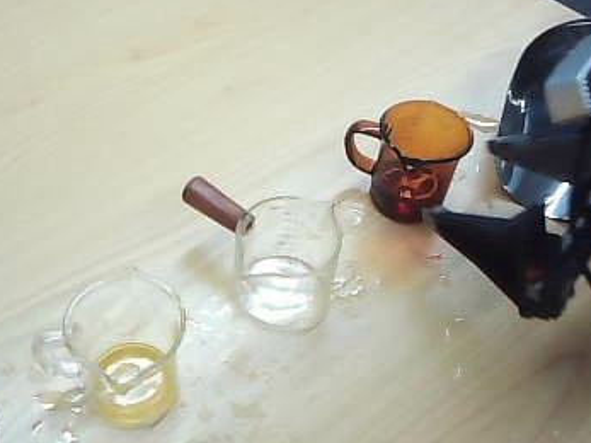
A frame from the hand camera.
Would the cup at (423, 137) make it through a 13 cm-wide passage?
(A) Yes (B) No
A
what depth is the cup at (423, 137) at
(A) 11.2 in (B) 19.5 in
B
